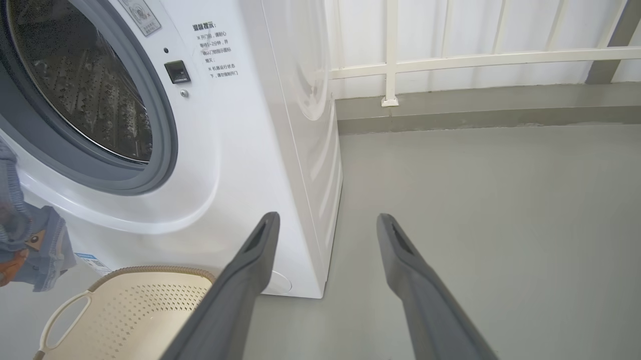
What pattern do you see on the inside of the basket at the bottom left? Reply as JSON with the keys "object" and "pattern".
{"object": "basket", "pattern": "rows of small holes"}
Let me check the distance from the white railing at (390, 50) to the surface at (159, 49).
Estimated: 804 mm.
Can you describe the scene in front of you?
You are looking at a white front-loading washing machine on the left, with a cream basket on the floor in front of it and some blue fabric at the left edge. The floor is plain grey, and a white railing runs along the back. Two dark gripper fingers reach in from the bottom of the view.
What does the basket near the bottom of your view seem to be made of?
The basket seems to be made of plastic.
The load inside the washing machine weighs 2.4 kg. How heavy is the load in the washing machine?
The load in the washing machine weighs 2.4 kg.
